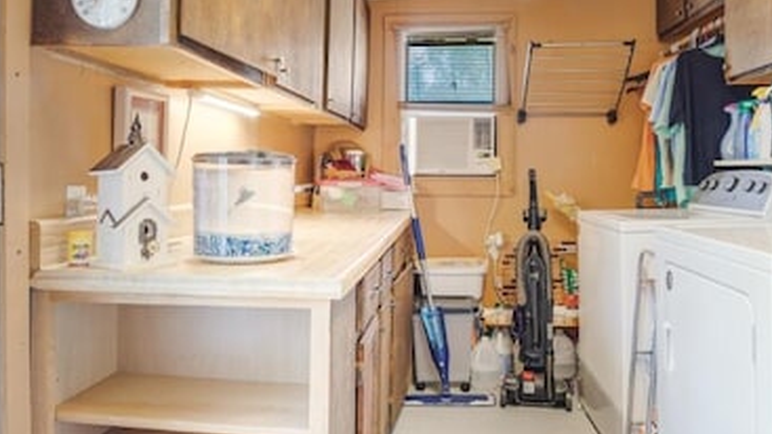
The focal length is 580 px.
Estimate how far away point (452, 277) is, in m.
3.166
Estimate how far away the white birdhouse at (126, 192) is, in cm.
127.4
